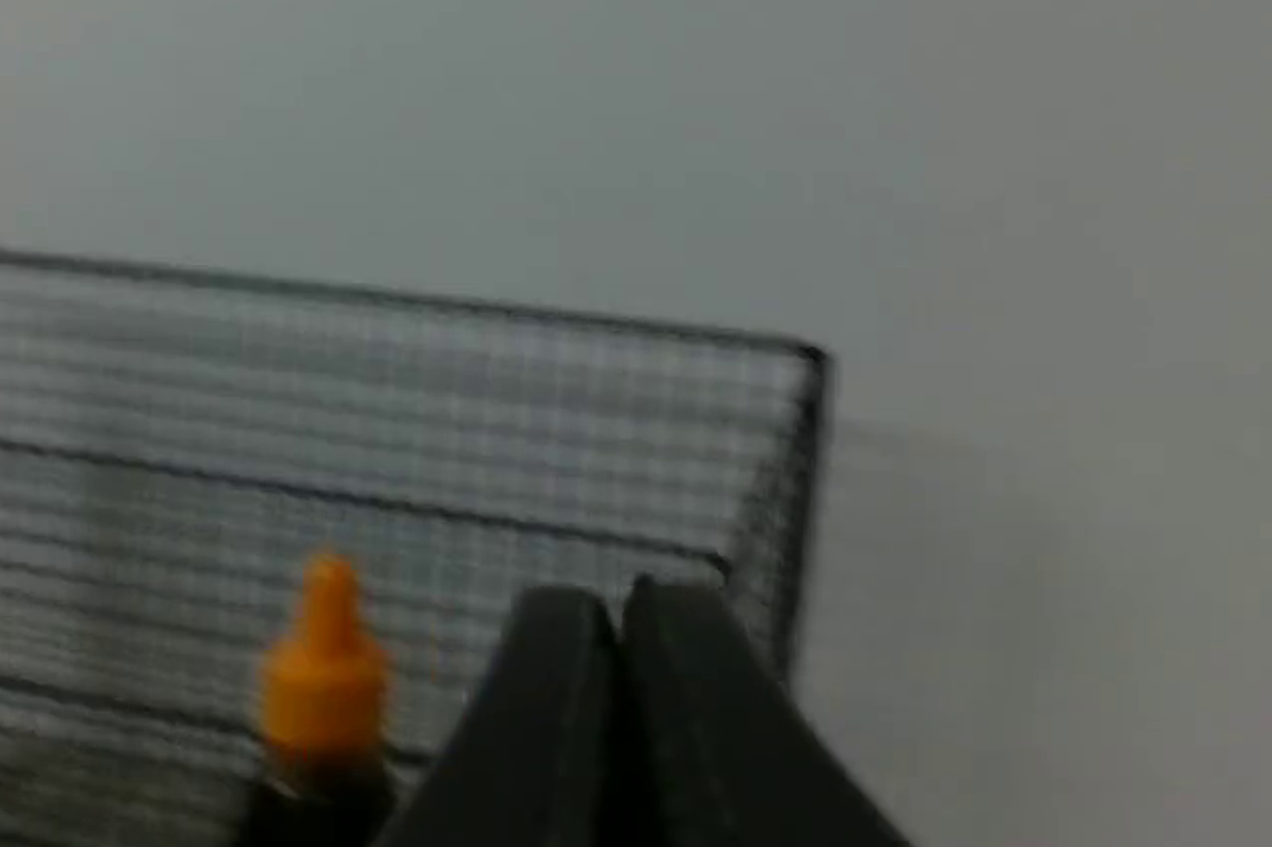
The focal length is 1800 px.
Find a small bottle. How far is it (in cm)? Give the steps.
Position in the image: (318, 804)
Endpoints: (264, 743), (386, 770)
Apparent size = sqrt((386 - 264)^2 + (770 - 743)^2) = 125 px
Real size ≈ 3.2 cm
Depth = focal length * real size / apparent size = 1800 * 3.2 / 125 = 46.1 cm
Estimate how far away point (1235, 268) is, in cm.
60.0
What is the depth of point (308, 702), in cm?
46.0
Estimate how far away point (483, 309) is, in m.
0.687
